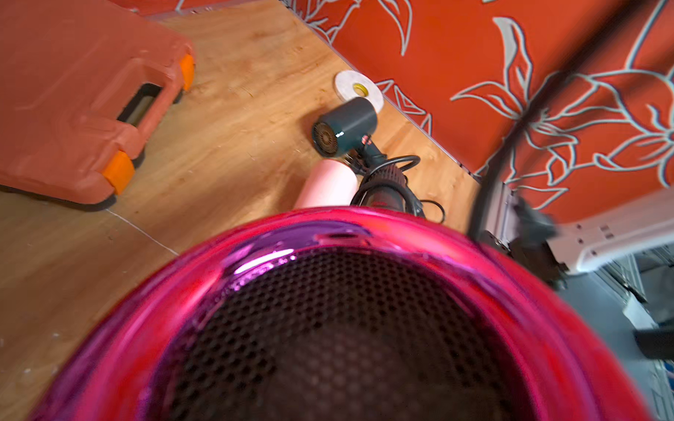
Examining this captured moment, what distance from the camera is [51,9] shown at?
317 millimetres

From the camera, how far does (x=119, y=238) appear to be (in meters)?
0.30

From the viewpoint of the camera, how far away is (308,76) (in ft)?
1.86

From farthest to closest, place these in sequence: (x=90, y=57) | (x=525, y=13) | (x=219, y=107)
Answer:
(x=525, y=13) > (x=219, y=107) > (x=90, y=57)

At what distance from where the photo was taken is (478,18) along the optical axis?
1.696ft

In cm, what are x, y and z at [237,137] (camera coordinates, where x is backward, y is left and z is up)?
(-42.2, 17.0, 11.6)

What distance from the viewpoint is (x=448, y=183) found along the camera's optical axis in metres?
0.62

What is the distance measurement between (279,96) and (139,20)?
229mm

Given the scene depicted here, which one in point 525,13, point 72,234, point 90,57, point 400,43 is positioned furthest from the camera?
point 400,43

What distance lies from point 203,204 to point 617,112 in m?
0.79

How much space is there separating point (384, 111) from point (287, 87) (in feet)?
0.83

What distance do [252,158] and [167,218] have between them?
152 mm

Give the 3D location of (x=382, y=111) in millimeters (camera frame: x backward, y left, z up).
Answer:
(-633, -118, 237)

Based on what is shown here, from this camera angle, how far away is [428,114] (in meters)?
0.68

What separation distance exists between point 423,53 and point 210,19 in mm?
486

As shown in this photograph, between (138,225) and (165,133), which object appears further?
(165,133)

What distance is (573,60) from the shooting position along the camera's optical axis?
48.1 centimetres

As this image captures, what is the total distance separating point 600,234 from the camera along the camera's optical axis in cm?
33.4

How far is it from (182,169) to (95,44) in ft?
0.58

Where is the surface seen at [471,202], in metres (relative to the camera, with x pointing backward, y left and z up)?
(-0.625, -0.339, 0.020)

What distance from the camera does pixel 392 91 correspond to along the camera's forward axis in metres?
0.70

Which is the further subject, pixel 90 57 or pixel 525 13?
pixel 525 13

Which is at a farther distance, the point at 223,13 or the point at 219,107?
the point at 223,13
